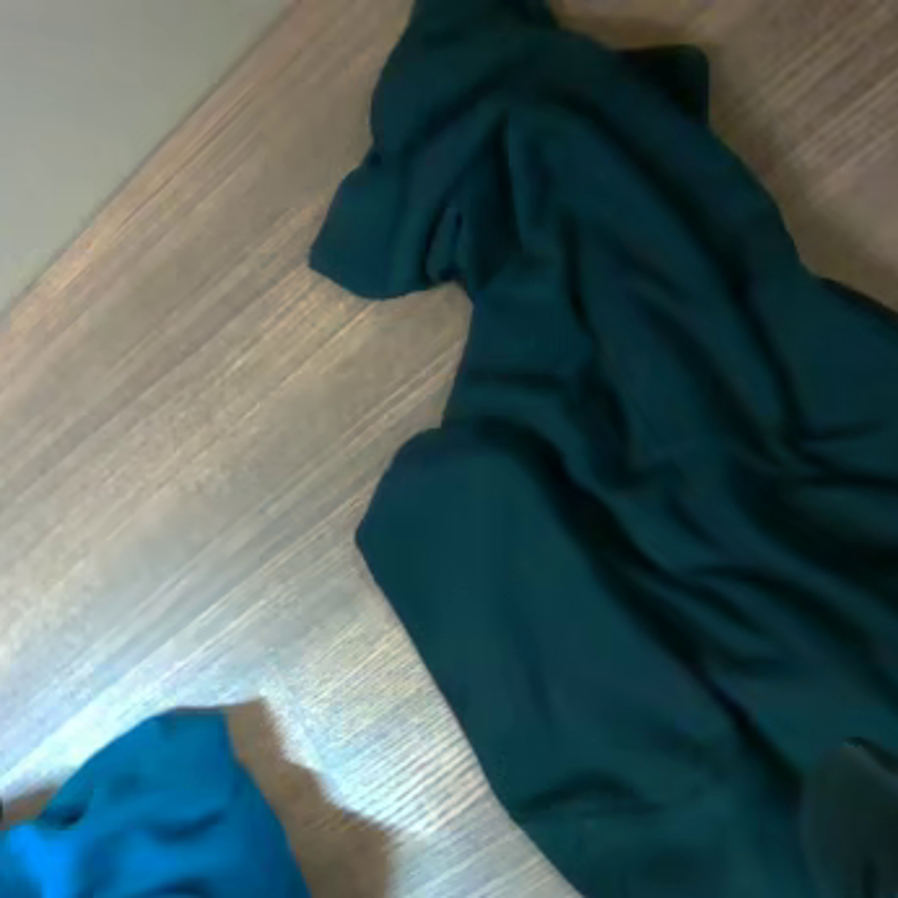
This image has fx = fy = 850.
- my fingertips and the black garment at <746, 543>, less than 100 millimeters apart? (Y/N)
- N
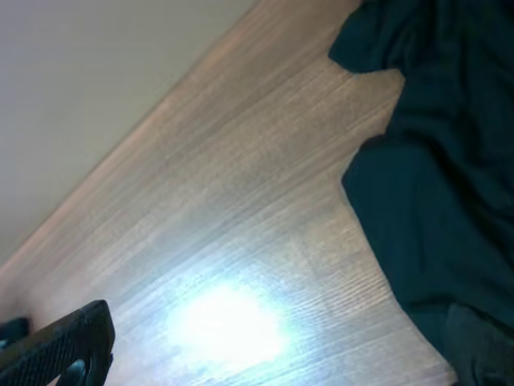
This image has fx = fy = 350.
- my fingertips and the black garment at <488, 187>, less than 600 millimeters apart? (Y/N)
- Y
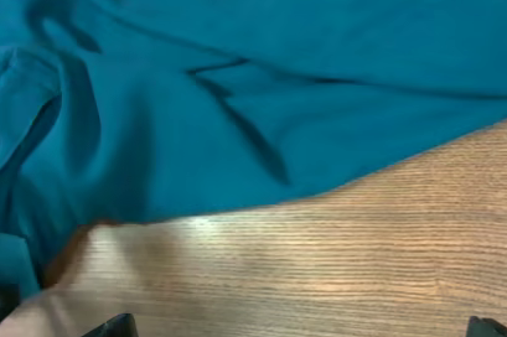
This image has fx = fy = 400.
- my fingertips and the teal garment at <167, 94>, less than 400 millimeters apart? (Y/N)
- Y
